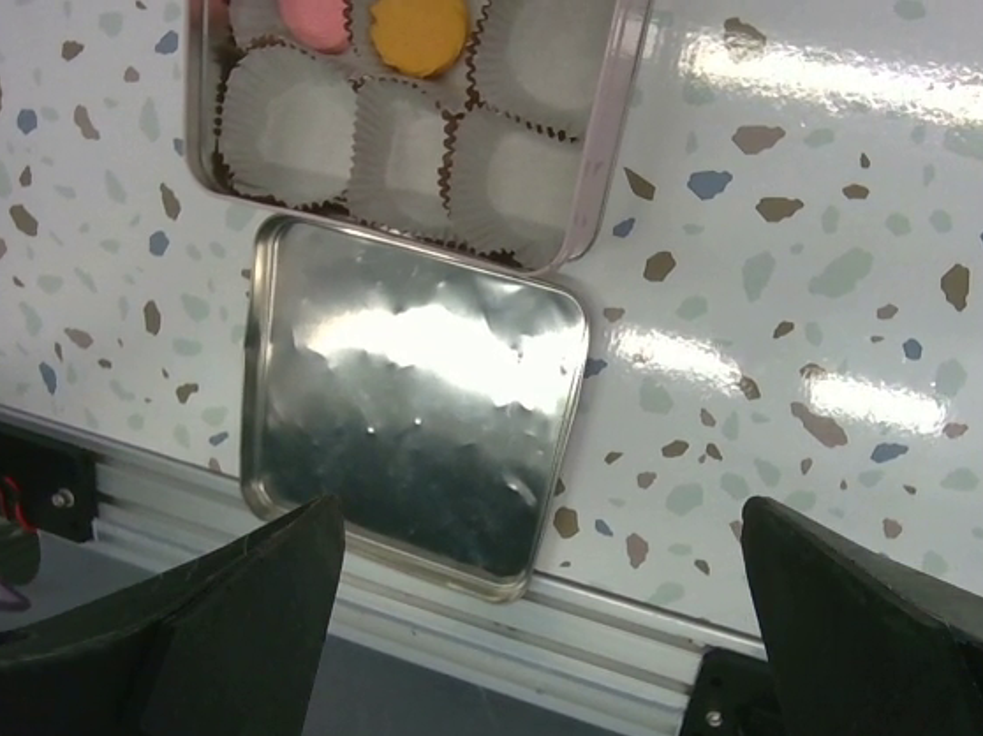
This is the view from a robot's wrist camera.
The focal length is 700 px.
<question>If the left half of the photo were blacked out, could you still see the pink cookie?</question>
<answer>No.</answer>
<question>Does the pink cookie come before or after the image centre in a left-to-right scan?</question>
<answer>Before.</answer>
